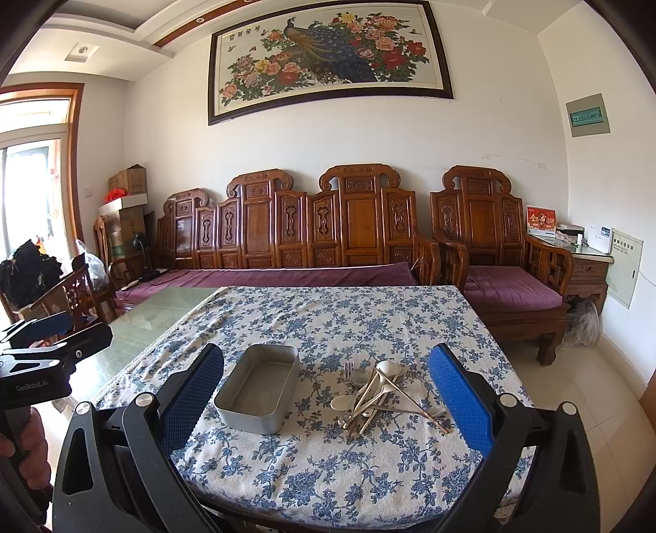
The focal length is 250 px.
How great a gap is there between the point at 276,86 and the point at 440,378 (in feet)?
6.442

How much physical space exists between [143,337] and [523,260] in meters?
2.055

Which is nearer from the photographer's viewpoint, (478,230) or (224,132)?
(478,230)

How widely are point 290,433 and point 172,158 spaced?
7.455 feet

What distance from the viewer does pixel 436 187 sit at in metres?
1.477

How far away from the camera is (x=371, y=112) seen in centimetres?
139.7

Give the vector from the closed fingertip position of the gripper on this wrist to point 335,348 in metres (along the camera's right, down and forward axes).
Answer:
(0.020, 0.142, 0.483)

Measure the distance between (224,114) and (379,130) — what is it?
1.168m

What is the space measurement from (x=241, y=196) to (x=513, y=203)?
192.3 cm

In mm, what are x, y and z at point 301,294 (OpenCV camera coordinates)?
(-93, 67, 944)

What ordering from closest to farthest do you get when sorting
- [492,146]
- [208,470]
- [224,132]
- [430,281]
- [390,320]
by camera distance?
[208,470], [390,320], [430,281], [492,146], [224,132]

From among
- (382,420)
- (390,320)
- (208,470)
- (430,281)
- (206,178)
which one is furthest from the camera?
(206,178)

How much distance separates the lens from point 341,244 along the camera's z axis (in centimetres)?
159.3

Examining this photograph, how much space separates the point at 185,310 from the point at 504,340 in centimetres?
139.8

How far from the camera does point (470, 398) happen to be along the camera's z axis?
73 millimetres

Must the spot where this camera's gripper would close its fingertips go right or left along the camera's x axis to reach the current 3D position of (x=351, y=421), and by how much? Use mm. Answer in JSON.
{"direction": "right", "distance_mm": 43}

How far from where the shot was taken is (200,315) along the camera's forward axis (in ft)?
2.695

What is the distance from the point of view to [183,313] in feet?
2.759

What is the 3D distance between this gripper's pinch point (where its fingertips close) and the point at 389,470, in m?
0.312

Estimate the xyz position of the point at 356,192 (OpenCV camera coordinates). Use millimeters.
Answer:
(190, -534, 1544)

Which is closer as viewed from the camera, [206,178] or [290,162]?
[290,162]

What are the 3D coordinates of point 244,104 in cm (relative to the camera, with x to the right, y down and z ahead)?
(-61.3, -127.7, 148.6)

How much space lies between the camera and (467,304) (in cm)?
75.9

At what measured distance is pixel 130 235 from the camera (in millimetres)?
1655

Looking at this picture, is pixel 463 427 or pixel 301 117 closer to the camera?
pixel 463 427

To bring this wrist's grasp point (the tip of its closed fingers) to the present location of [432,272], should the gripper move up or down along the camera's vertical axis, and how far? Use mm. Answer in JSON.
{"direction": "up", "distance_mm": 53}

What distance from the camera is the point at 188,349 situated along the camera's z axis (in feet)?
2.021
